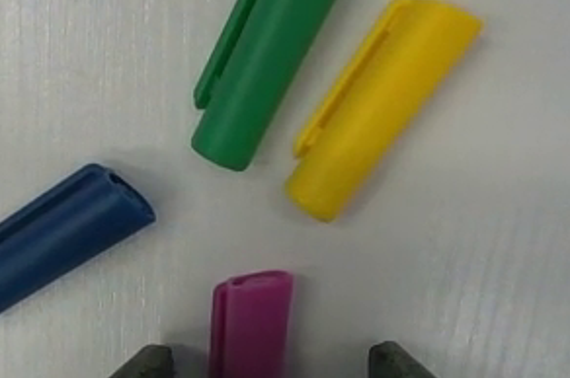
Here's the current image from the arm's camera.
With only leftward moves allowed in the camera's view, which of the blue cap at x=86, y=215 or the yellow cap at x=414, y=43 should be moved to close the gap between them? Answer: the yellow cap
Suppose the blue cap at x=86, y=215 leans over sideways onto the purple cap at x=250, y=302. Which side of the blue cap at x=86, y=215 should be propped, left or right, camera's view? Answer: right
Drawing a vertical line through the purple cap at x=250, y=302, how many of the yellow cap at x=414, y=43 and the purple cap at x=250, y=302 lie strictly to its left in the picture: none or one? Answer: none
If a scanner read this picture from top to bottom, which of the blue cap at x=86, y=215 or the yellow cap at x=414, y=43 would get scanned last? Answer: the blue cap
